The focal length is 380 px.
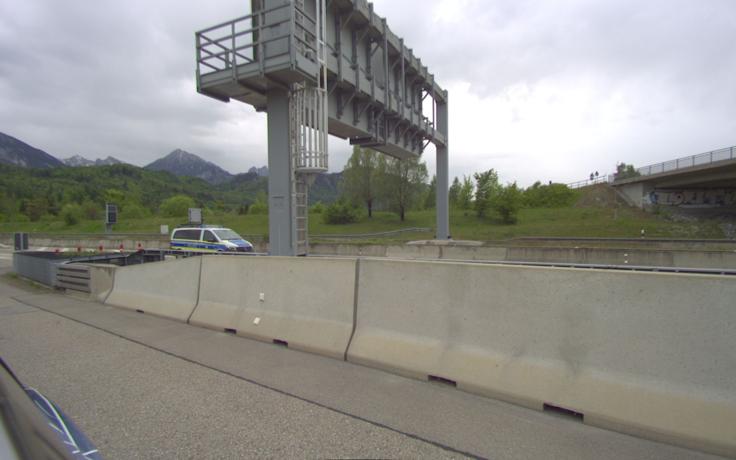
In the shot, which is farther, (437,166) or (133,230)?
(133,230)

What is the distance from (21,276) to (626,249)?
86.8 feet

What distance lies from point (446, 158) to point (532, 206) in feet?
137

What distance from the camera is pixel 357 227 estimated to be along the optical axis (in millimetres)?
51533

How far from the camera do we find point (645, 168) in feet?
163

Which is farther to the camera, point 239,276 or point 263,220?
point 263,220

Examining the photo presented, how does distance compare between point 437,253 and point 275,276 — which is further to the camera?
point 437,253

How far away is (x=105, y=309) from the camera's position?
8117 mm

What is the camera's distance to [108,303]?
8.39 metres

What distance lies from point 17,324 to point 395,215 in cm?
5459

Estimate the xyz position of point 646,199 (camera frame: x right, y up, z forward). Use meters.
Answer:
(38.25, 3.78, 51.46)

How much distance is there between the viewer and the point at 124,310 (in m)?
7.81

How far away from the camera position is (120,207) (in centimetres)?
7369

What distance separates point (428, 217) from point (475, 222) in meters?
7.12

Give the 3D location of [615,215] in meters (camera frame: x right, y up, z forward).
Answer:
(32.62, 1.68, 49.37)

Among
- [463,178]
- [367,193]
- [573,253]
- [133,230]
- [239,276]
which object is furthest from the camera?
[133,230]

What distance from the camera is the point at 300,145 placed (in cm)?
927

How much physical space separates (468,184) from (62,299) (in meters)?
58.5

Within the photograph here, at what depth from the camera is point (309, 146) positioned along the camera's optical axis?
918cm

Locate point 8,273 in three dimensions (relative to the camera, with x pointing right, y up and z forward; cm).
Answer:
(-1622, -200, 1752)

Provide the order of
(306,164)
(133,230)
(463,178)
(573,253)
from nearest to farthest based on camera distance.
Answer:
(306,164)
(573,253)
(463,178)
(133,230)

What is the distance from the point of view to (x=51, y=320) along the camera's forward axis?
7.01 m

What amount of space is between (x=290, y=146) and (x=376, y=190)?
47642mm
